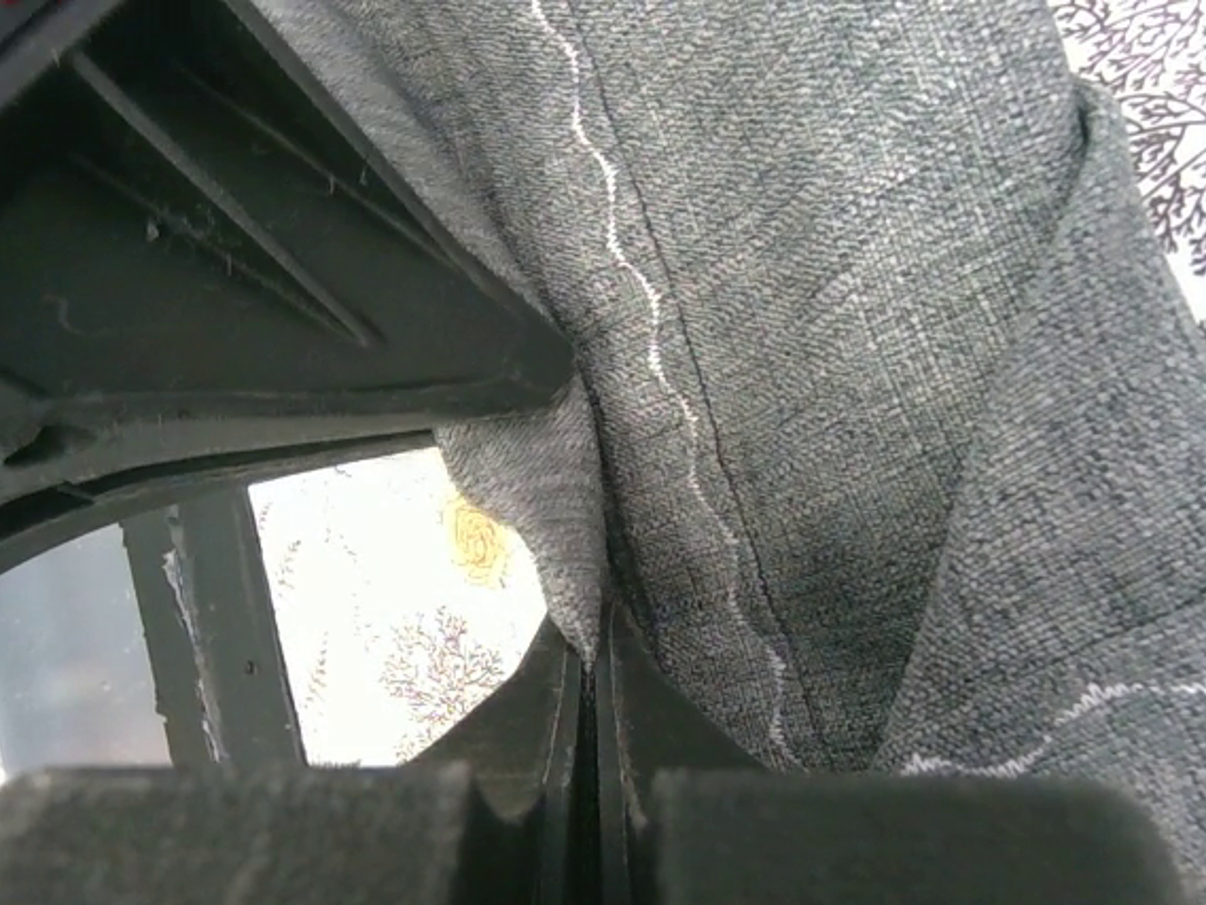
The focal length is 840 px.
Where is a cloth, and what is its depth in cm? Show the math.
Position in the image: (899, 450)
Edges: (538, 566), (1181, 301)
Span in the image = sqrt((1181 - 538)**2 + (566 - 301)**2) = 695 px
Physical span ~ 9.7 cm
Distance = focal length * physical span / span in the image = 840 * 9.7 / 695 = 11.7 cm
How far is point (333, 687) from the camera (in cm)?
26.7
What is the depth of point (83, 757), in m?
0.474
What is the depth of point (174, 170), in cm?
10.6
